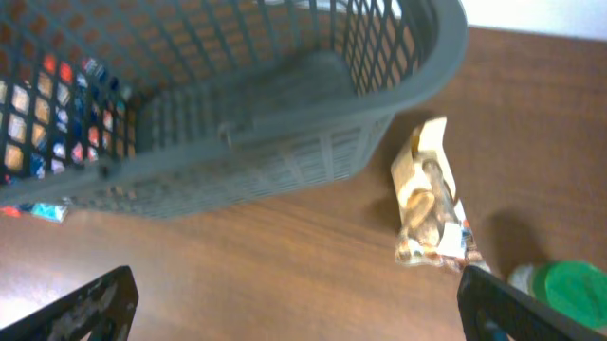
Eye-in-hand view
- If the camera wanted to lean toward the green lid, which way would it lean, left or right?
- Right.
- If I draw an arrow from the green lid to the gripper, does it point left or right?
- Left.
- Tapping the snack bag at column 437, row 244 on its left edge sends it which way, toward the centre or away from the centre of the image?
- Away from the centre.
